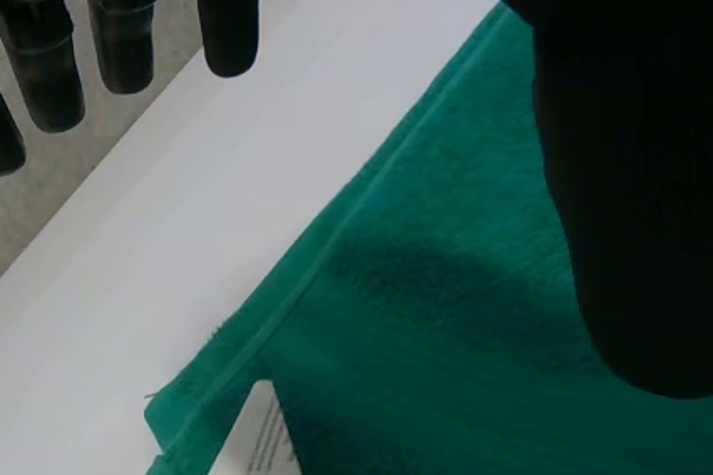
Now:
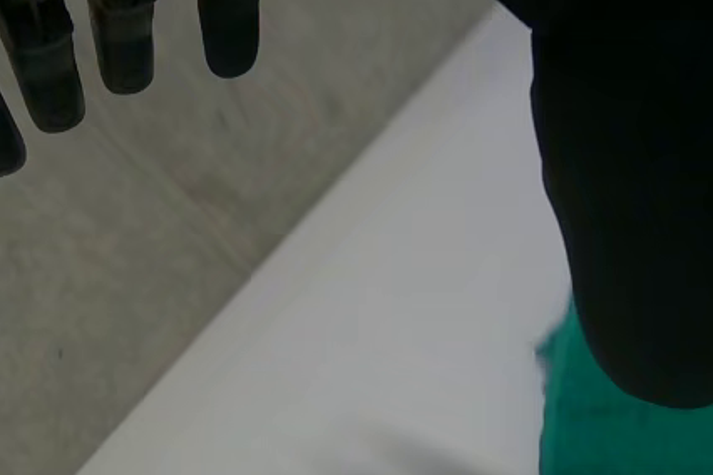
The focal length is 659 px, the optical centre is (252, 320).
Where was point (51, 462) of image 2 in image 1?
[23, 205]
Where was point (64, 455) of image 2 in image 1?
[37, 198]
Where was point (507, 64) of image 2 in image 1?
out of view
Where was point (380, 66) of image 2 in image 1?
out of view
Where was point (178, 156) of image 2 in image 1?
out of view
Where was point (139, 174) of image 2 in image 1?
out of view
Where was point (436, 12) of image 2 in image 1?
out of view
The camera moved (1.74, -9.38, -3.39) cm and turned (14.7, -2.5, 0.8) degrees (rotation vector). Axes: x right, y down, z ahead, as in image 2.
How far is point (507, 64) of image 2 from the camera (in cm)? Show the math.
In image 1: out of view, so can't triangulate
Depth by eye ~ 65.7 cm
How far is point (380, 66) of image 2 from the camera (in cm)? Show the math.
In image 1: out of view, so can't triangulate
Depth by eye ~ 78.9 cm
